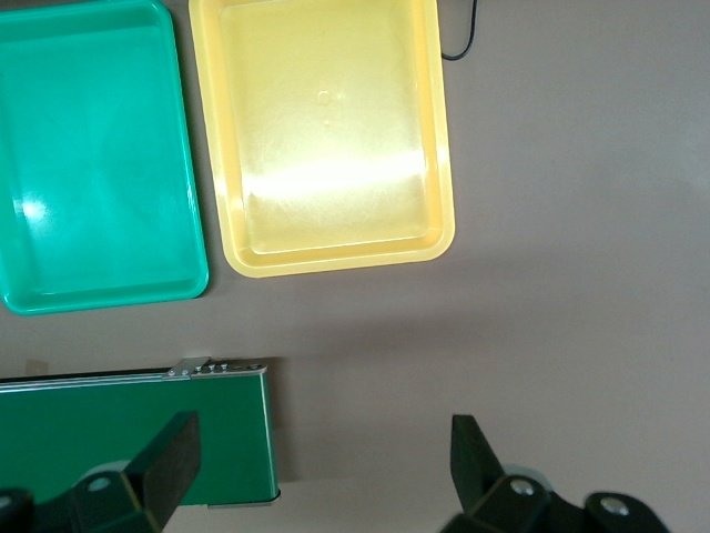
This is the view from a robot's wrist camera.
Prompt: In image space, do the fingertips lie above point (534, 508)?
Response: yes

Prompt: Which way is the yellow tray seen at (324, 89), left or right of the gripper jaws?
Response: left

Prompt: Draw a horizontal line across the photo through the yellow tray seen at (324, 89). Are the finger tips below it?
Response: yes

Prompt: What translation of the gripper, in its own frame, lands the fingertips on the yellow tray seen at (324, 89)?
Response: 2.4 cm left, 22.6 cm up and 35.8 cm forward

